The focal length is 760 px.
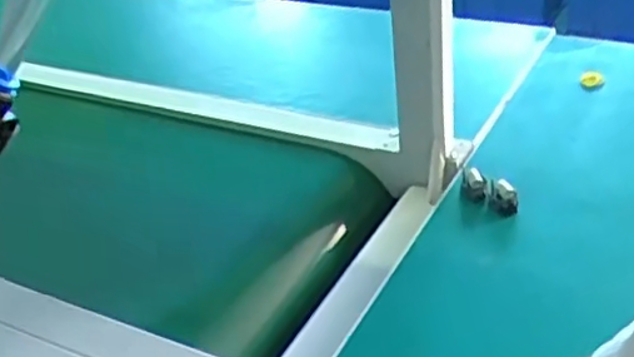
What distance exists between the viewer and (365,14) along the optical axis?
1036 mm

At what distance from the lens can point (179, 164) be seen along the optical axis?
86.1 cm

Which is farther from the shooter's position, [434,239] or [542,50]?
[542,50]

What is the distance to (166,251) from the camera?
909 millimetres

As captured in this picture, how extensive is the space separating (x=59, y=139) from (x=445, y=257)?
512 mm

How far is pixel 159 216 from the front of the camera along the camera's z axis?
901 mm

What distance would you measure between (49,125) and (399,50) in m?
0.448

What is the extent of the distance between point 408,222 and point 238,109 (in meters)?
0.256

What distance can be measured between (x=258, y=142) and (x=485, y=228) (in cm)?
29.3

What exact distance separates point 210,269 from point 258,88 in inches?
8.66

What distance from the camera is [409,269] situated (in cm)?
62.5

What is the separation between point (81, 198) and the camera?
0.925 m

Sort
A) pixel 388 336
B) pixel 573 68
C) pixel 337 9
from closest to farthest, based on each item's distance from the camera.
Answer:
1. pixel 388 336
2. pixel 573 68
3. pixel 337 9

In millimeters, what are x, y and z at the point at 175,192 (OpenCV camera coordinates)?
(-161, 16, 876)

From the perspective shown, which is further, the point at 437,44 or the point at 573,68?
the point at 573,68

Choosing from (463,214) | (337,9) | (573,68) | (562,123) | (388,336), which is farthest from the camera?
(337,9)

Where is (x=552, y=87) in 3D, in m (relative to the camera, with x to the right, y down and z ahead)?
(0.260, -0.101, 0.837)

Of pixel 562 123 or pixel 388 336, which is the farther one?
pixel 562 123

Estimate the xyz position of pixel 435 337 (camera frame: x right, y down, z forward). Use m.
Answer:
(0.098, 0.131, 0.621)

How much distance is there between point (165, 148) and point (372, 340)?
1.260 feet

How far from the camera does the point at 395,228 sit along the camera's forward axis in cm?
71.8

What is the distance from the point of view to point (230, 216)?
0.848 m

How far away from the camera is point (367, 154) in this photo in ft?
2.642
